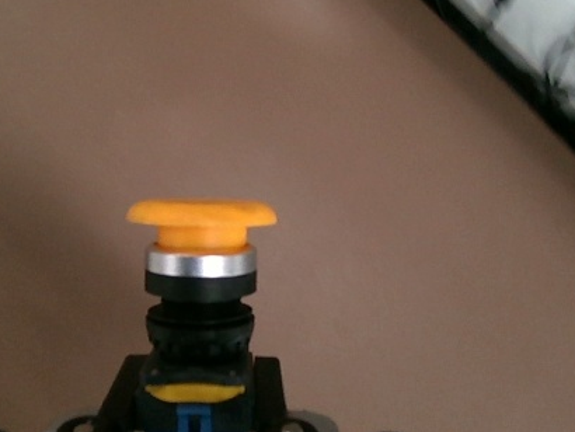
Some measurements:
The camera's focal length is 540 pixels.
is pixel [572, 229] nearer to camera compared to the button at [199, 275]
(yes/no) No.
